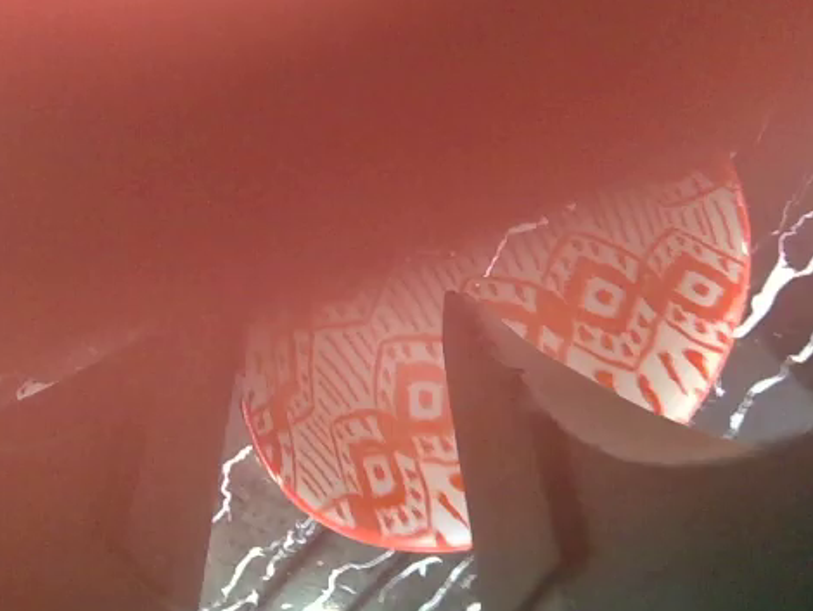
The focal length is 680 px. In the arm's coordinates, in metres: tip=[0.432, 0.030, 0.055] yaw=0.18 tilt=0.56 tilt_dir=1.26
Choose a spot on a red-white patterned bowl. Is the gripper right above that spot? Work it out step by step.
Red-white patterned bowl: pixel (628, 284)
Going straight down, the gripper lands at: (306, 236)
Offset right in the image ≈ 0.066 m
Offset up in the image ≈ 0.000 m
Image right, in the arm's axes = (cos(yaw), sin(yaw)) = (cos(0.18), sin(0.18)) = (0.984, 0.179)
Image up, in the arm's axes = (-sin(yaw), cos(yaw)) = (-0.179, 0.984)
Move = offset right × image right + offset up × image up = 0.066 × (0.984, 0.179) + 0.000 × (-0.179, 0.984) = (0.065, 0.012) m
Target = tip + move = (0.432, 0.030) + (0.065, 0.012) = (0.497, 0.042) m
Distance to move = √(0.065² + 0.012²) = 0.066 m
Lined up (within 0.02 m)? 0.066 ≥ 0.02, so no
